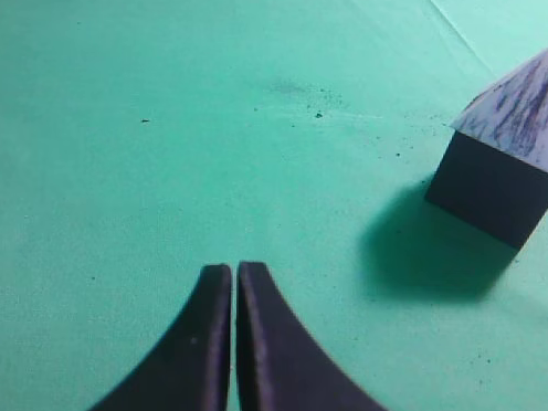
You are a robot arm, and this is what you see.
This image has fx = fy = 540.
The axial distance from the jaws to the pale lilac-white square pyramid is 19 centimeters.
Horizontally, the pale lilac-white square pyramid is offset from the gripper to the right.
